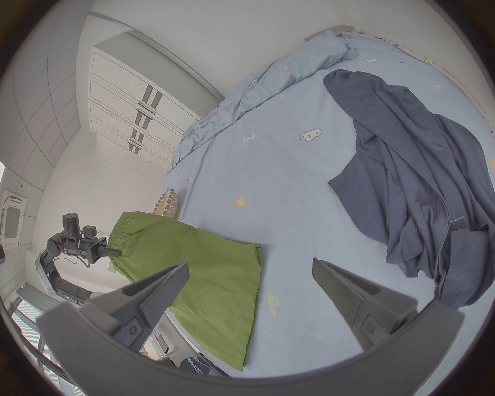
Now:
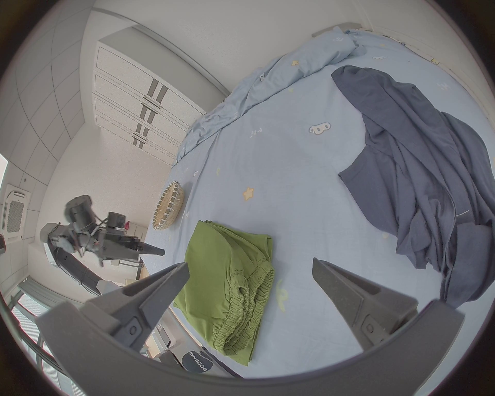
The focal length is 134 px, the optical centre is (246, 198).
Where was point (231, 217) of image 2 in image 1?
[224, 225]
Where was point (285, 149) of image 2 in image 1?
[276, 157]
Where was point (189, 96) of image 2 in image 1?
[183, 102]
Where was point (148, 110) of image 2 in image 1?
[143, 116]
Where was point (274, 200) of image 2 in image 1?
[265, 209]
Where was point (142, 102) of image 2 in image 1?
[137, 108]
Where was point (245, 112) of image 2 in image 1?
[238, 118]
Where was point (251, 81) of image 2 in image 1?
[244, 87]
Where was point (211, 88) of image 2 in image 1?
[205, 93]
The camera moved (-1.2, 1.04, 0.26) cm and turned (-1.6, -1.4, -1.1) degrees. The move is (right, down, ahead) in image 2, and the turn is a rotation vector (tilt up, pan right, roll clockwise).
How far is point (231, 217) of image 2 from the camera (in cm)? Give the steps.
Same point in image 1: (224, 225)
Lens distortion: small
Corrected for the turn = (224, 225) rotated by (1.6, 1.4, 1.1) degrees = (227, 221)
Disparity in x = 227 - 231 = -4 px, too small to triangulate
Estimated depth ≈ 34.9 cm
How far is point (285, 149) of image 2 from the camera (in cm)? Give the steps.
Same point in image 1: (276, 157)
Lens distortion: small
Corrected for the turn = (276, 157) rotated by (1.6, 1.4, 1.1) degrees = (281, 153)
Disparity in x = 281 - 285 = -4 px, too small to triangulate
Estimated depth ≈ 31.7 cm
